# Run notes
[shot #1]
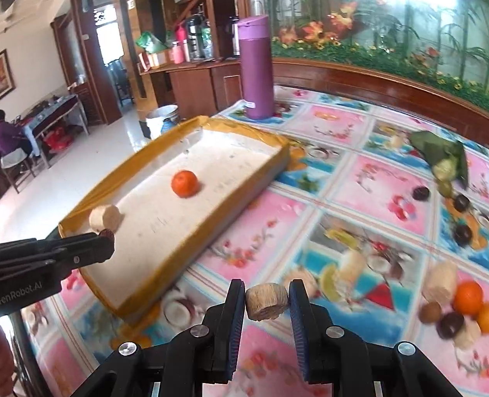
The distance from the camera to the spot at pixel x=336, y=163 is 13.1 inches.
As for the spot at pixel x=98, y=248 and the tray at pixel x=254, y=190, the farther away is the tray at pixel x=254, y=190.
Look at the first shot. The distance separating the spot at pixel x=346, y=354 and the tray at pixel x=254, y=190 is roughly 9.0 inches.
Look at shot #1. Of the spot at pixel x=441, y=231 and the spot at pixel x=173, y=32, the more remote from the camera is the spot at pixel x=173, y=32.
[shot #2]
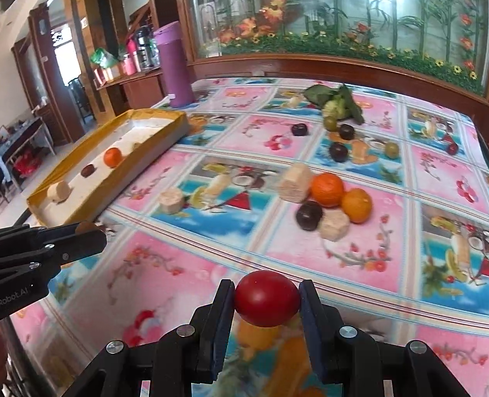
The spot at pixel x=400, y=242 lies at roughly 7.5 inches from the camera.
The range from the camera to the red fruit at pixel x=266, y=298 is 4.0 inches.
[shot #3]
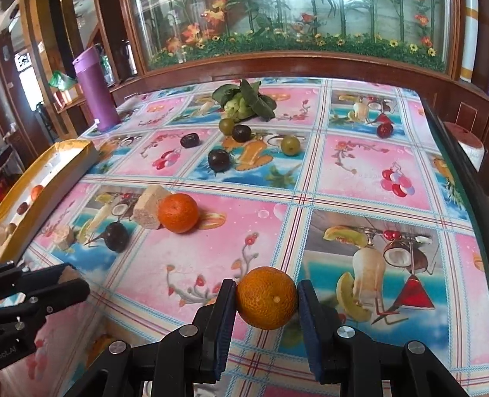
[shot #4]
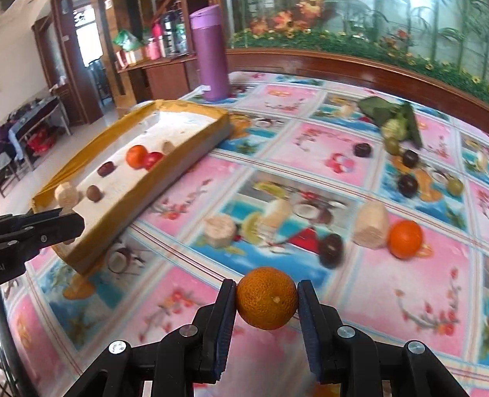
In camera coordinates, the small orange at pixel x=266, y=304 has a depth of 4.0 inches.
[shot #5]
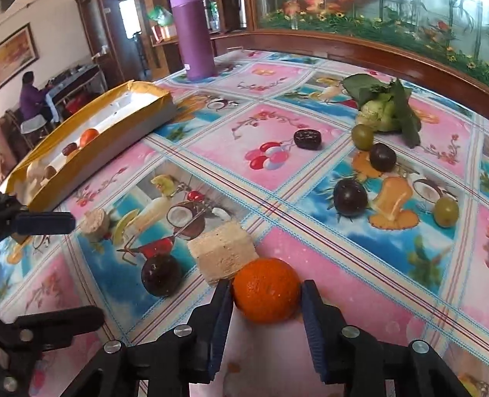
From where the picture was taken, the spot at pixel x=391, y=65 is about 31.4 inches away.
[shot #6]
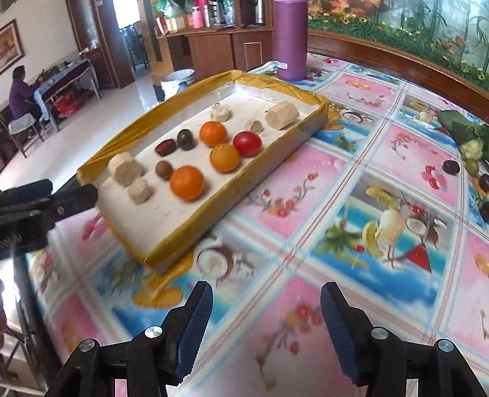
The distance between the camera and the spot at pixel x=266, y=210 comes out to 8.9 inches.
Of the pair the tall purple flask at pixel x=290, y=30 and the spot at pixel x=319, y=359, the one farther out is the tall purple flask at pixel x=290, y=30.
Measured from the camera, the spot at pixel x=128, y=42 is 128.9 inches away.
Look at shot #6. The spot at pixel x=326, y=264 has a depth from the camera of 7.2 inches.
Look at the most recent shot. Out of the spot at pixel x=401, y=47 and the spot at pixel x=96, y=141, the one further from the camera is the spot at pixel x=96, y=141.
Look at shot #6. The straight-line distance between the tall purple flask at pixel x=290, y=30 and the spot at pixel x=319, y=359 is 19.4 inches.
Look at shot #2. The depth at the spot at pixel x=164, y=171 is 13.1 inches.
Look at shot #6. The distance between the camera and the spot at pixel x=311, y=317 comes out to 6.1 inches.
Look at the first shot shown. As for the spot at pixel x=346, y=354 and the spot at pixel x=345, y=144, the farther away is the spot at pixel x=345, y=144.
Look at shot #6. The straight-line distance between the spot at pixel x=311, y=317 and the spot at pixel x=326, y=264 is 1.9 inches.
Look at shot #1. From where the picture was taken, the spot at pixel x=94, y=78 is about 106.2 inches away.
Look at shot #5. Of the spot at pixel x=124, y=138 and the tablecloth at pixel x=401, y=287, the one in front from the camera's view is the tablecloth at pixel x=401, y=287.
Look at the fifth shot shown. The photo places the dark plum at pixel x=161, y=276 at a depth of 5.2 inches.
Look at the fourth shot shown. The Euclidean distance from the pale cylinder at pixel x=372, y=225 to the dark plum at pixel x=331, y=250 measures 1.6 inches.
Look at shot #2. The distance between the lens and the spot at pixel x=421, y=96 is 35.0 inches.
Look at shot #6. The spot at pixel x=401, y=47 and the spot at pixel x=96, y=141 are 100.2 inches apart.
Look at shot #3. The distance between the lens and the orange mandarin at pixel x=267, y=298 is 4.0 inches.
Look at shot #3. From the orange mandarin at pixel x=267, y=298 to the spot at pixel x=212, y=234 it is 4.4 inches.
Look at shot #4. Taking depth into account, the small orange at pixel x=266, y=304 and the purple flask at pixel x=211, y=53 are 19.2 inches apart.
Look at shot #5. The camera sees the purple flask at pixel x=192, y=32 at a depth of 14.9 inches.
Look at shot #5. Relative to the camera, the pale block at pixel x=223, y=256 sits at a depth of 4.8 inches.
